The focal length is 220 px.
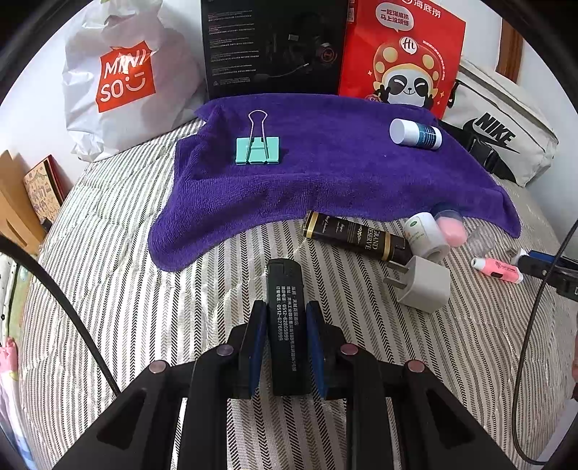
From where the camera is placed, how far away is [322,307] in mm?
128

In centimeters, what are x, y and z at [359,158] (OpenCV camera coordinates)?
(8.0, -9.9, 21.2)

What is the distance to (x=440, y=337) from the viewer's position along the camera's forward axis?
113 millimetres

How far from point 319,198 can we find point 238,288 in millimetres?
81

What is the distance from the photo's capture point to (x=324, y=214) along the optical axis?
15.5cm

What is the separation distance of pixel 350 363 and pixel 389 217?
131 mm

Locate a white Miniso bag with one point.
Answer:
(122, 79)

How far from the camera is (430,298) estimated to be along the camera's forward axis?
10.9 centimetres

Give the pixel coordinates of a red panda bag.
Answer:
[401, 54]

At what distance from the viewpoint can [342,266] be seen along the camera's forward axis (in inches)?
5.69

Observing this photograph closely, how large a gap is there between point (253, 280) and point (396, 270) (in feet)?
0.320

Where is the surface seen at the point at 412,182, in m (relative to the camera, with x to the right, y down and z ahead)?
(0.096, -0.052, 0.142)

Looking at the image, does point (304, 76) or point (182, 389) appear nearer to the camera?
point (182, 389)

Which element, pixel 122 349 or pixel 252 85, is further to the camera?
pixel 252 85

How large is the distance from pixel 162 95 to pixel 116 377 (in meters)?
0.309

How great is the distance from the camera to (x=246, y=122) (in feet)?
0.814

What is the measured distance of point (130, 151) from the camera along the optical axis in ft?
0.795

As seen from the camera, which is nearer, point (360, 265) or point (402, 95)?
point (360, 265)

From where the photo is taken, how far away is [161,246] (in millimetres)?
132

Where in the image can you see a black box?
(274,47)
